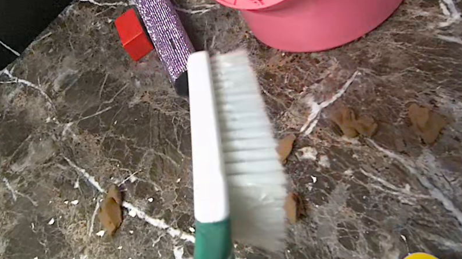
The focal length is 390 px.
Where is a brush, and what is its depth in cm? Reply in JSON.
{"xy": [239, 182], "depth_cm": 11.6}
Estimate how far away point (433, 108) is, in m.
0.29
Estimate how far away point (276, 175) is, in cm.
11.7
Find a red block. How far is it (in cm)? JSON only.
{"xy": [131, 32], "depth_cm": 46.8}
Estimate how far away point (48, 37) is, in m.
0.61
